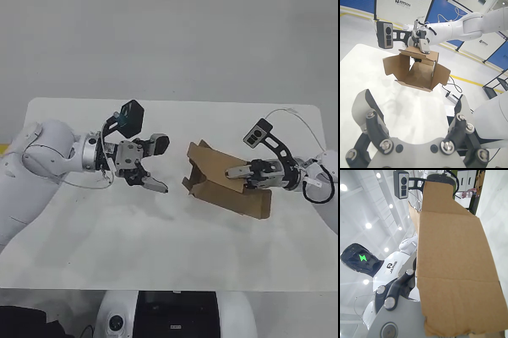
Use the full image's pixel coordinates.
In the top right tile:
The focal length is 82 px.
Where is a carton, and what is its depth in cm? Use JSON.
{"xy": [417, 71], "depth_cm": 25.9}
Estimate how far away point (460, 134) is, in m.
0.06
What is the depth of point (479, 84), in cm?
211.9
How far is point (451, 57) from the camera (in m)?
2.55
